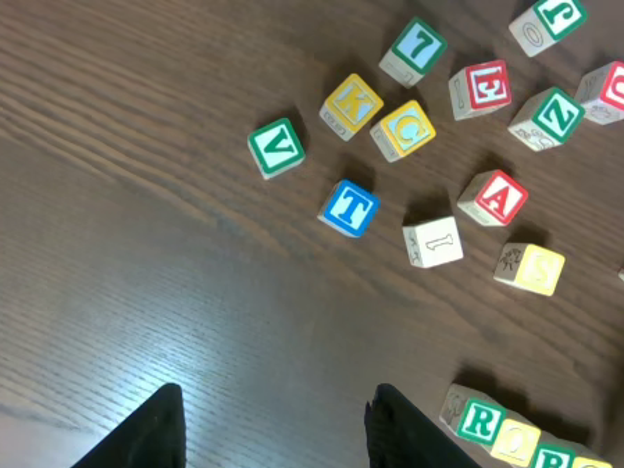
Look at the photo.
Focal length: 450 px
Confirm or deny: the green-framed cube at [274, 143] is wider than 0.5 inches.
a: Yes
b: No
a
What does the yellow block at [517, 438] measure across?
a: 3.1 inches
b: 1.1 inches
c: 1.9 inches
b
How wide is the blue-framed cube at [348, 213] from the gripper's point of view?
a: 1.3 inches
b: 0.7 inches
a
